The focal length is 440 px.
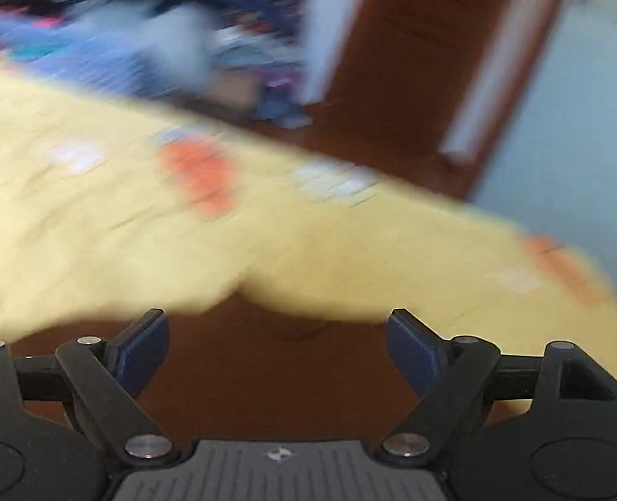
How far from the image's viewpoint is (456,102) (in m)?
2.462

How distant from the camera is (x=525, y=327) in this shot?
468 millimetres

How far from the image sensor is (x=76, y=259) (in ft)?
1.017

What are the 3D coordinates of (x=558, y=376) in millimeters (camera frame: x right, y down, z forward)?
(55, 29, 83)

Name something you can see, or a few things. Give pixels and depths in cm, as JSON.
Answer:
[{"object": "blurred yellow sheet", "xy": [50, 220], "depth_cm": 32.8}]

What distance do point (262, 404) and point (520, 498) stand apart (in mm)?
239

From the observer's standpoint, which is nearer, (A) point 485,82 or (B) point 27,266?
(B) point 27,266

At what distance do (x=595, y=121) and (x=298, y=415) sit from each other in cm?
119.1

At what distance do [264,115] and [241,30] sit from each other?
0.459 m

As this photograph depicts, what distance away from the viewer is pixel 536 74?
1260mm

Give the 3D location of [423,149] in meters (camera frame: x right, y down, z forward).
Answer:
(0.724, -0.616, 2.617)

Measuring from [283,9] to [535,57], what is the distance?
113.3 centimetres

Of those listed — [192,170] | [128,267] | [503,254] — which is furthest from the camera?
[503,254]

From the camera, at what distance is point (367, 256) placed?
46.9cm

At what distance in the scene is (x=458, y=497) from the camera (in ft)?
0.167

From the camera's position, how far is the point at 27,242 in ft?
0.985

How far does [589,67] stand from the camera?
1033mm

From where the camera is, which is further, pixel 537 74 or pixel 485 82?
pixel 485 82
